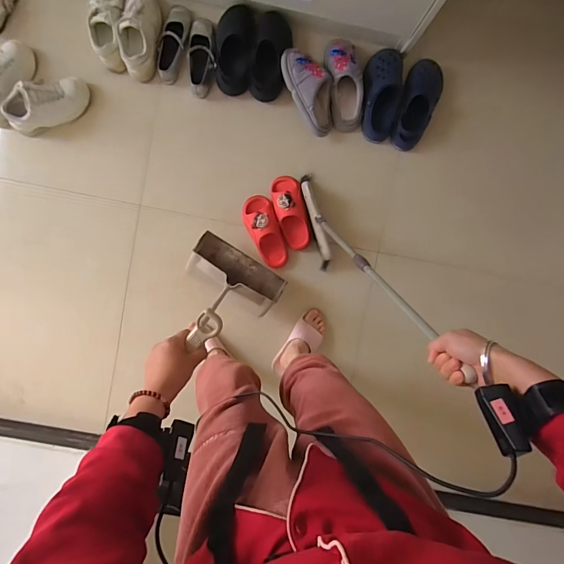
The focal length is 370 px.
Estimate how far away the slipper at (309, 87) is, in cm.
117.0
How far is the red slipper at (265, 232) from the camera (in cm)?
121.1
